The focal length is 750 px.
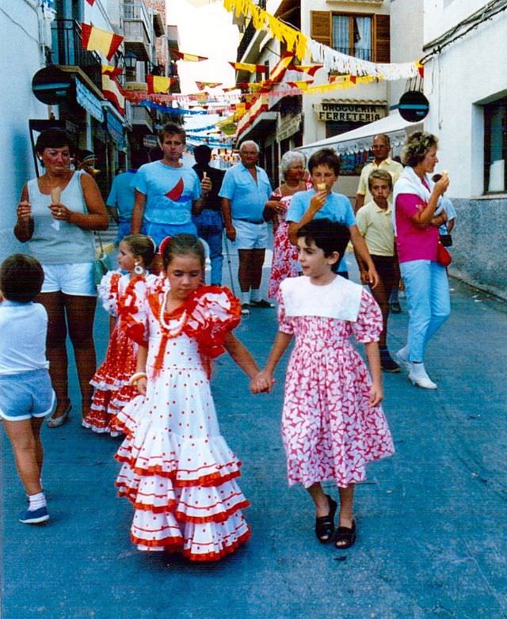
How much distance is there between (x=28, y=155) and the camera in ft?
19.8

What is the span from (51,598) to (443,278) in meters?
3.52

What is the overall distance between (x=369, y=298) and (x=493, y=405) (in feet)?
7.35

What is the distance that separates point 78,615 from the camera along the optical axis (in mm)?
2547

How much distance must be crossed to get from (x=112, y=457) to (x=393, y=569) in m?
1.76

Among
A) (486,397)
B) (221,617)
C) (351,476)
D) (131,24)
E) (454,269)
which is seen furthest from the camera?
(131,24)

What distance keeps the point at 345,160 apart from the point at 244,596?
2111 centimetres

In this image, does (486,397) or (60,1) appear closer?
(486,397)

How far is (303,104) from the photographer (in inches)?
925

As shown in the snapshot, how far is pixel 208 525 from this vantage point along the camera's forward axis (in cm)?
283

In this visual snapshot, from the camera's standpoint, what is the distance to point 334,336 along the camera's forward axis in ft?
9.86

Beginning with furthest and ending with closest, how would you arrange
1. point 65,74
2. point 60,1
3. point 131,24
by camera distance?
point 131,24 > point 60,1 > point 65,74

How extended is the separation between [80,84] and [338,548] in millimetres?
16600

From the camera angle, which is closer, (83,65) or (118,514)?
(118,514)

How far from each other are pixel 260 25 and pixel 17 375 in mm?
7828

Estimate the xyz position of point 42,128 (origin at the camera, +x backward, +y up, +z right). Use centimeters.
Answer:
(-588, 142, -166)

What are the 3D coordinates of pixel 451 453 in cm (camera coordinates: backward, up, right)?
(-405, -78, 107)

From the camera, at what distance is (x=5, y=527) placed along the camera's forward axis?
321cm

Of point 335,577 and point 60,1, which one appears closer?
point 335,577

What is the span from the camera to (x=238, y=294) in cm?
943

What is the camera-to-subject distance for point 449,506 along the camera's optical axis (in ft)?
11.1

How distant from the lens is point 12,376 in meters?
3.20

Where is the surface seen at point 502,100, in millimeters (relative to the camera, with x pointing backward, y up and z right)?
(-9508, 2647, 3160)
